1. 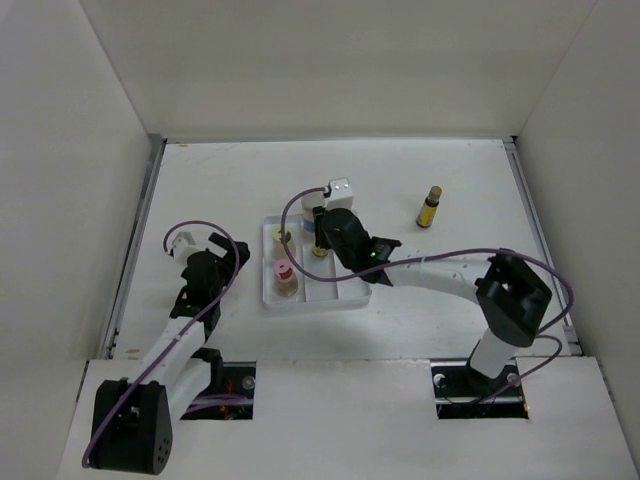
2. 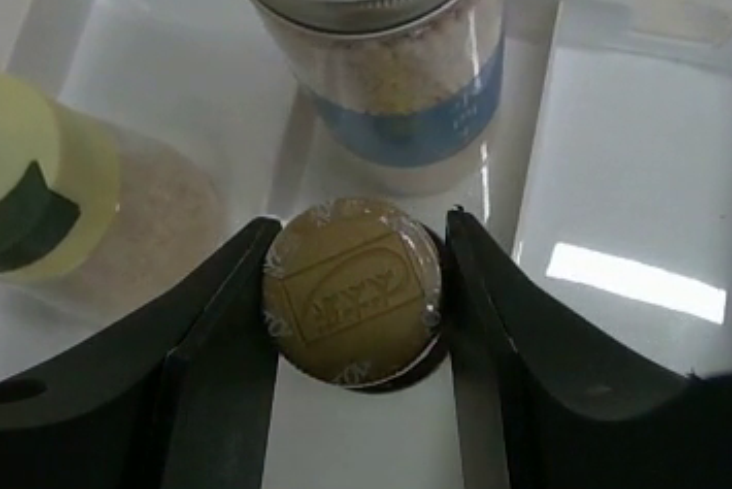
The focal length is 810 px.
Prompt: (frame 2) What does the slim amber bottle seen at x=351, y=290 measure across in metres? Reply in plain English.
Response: Probably around 0.026 metres.

